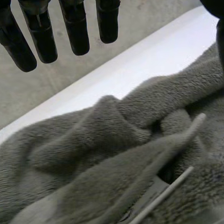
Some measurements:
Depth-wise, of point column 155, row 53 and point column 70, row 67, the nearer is point column 155, row 53.
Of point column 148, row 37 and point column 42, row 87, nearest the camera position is point column 42, row 87.
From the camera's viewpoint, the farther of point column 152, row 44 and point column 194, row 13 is point column 194, row 13.
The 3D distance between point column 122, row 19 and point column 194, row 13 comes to 0.275 m.
